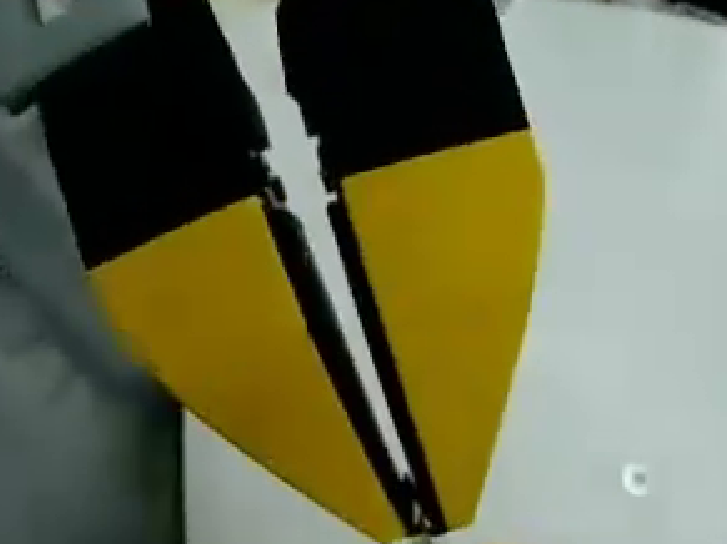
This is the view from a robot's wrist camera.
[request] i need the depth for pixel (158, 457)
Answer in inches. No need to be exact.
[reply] 8 in
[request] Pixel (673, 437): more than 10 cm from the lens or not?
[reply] yes
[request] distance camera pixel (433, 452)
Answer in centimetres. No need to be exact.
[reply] 6 cm
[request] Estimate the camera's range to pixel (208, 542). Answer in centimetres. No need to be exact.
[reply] 17 cm
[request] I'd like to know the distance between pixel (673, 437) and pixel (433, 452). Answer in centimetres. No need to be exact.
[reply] 19 cm
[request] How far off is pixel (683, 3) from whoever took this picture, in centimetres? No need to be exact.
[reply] 144 cm
